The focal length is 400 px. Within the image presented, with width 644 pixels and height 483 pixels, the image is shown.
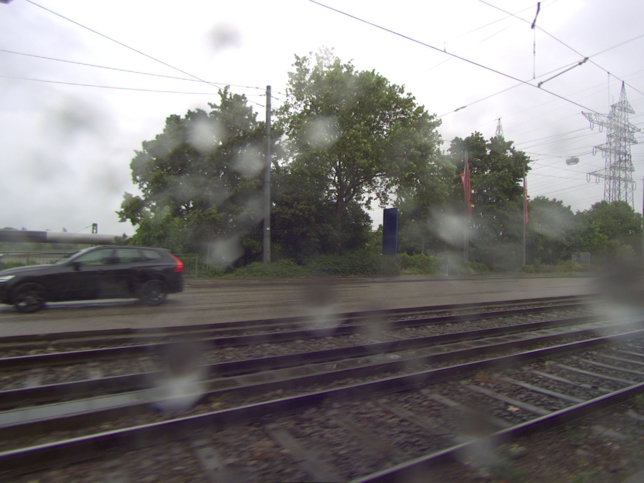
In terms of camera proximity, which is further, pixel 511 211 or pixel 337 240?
pixel 511 211

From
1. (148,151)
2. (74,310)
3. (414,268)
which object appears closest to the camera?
(74,310)

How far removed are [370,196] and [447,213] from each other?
12.1m

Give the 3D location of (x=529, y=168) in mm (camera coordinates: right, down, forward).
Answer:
(22633, -7653, 44088)

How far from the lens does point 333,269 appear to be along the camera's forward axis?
83.3 ft

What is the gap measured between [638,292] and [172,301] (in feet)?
62.3

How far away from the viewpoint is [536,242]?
1739 inches

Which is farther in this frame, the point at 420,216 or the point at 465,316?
the point at 420,216

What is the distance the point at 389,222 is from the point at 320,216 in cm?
583

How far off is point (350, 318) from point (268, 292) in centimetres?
639

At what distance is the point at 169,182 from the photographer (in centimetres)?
2202

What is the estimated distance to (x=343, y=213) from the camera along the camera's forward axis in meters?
30.5

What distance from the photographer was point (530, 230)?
4427 cm

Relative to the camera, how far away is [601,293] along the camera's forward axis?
15760 millimetres

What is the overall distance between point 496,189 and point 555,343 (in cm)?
3662

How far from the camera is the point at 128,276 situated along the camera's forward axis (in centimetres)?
1060

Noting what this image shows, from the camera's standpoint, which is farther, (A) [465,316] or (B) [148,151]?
(B) [148,151]

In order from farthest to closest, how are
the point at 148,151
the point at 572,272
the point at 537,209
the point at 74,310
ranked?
the point at 537,209
the point at 572,272
the point at 148,151
the point at 74,310

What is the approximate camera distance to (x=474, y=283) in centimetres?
2210

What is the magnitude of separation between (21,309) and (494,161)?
4278 cm

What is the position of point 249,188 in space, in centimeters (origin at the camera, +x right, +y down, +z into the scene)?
(-420, -296, 2278)

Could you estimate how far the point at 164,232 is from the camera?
66.4 feet

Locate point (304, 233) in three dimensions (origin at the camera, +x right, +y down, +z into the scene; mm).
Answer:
(-1115, -484, 24812)
